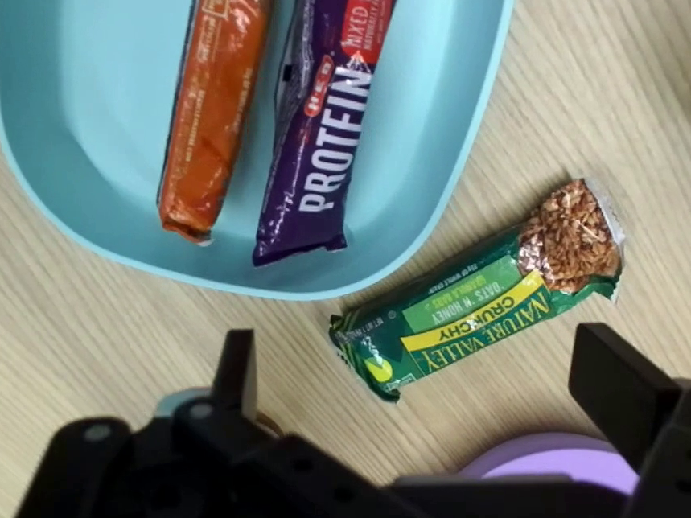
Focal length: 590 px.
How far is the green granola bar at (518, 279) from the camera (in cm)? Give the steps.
Real size: about 13.2 cm
Edge pixels: (356, 374), (620, 221)
Apparent size = sqrt((620 - 356)^2 + (374 - 221)^2) = 305 px
Depth = focal length * real size / apparent size = 590 * 13.2 / 305 = 25.5 cm
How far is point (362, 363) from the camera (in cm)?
27.8
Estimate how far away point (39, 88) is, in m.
0.243
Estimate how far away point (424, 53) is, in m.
0.239
